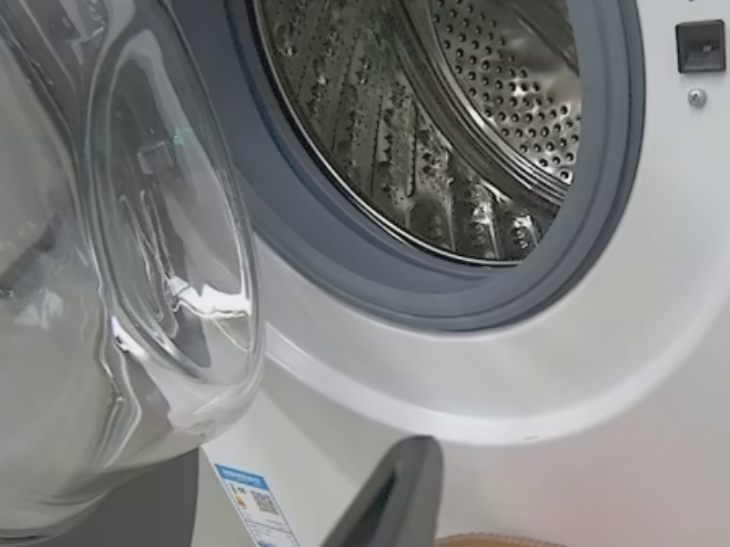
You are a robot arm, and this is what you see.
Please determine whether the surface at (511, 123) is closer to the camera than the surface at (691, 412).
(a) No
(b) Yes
(a)

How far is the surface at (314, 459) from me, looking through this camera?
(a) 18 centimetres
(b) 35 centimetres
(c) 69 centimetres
(c)

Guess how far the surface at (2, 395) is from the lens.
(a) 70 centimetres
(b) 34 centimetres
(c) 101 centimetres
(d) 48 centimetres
(b)

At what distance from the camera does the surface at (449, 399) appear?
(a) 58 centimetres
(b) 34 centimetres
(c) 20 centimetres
(a)

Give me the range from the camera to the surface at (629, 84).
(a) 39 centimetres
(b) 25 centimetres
(a)

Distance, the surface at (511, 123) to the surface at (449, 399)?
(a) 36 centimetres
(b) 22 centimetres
(a)

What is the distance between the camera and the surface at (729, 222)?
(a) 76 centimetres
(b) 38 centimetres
(b)

